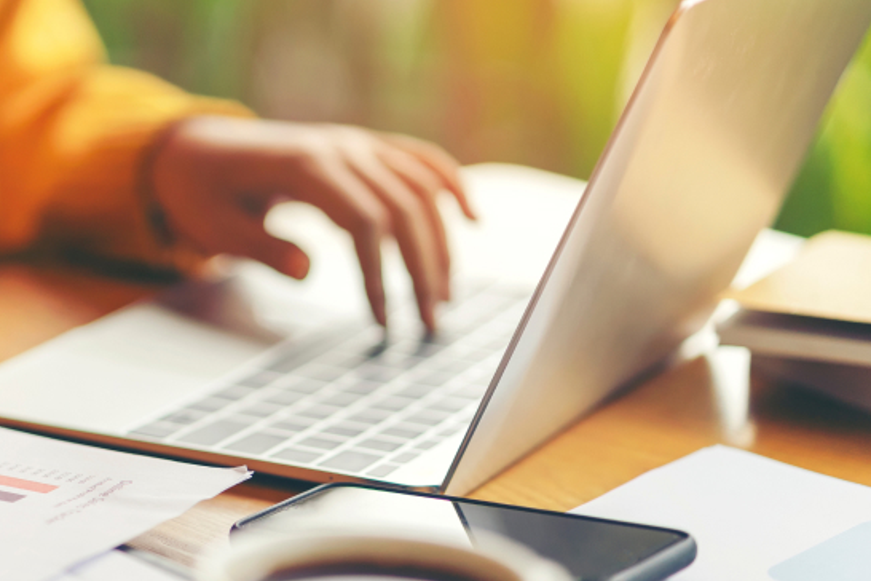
> Figure out the length of the black smartphone. Tell me briefly.
5.8 inches.
> Distance of the laptop keyboard from the lens? Answer in a sentence.
The laptop keyboard sits about 31.2 inches away.
> How far does the camera sit from the black smartphone? Answer in a sentence.
The depth is 24.2 inches.
> The black smartphone @ column 536, row 529 to the laptop keyboard @ column 354, row 393, how far? Answer in a sentence.
My estimate is 7.4 inches.
